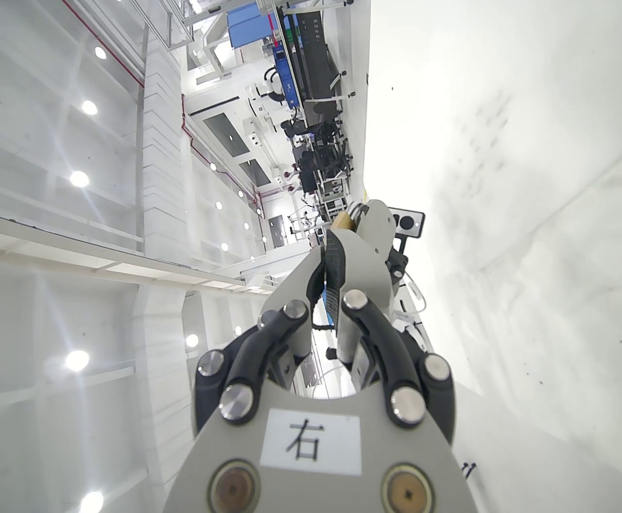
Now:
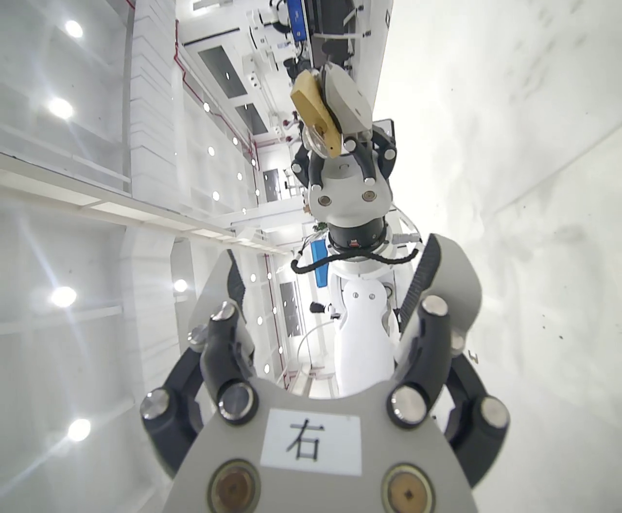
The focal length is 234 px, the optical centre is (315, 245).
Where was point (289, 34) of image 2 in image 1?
[284, 101]
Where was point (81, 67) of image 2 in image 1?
[98, 142]
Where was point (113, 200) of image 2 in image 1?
[126, 261]
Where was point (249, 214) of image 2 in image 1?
[257, 262]
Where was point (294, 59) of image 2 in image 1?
[290, 121]
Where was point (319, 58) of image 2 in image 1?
[312, 118]
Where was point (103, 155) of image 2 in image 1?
[118, 218]
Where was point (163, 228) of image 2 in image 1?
[174, 282]
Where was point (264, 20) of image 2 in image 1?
[261, 92]
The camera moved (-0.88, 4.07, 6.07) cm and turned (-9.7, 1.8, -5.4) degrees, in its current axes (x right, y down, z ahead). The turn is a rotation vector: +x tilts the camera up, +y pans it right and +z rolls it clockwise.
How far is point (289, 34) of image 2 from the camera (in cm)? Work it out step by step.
Match in image 1: (284, 101)
Lens distortion: too large to triangulate
Depth by eye ≈ 339.9 cm
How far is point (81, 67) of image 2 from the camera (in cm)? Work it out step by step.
Match in image 1: (98, 142)
Lens distortion: too large to triangulate
Depth by eye ≈ 303.8 cm
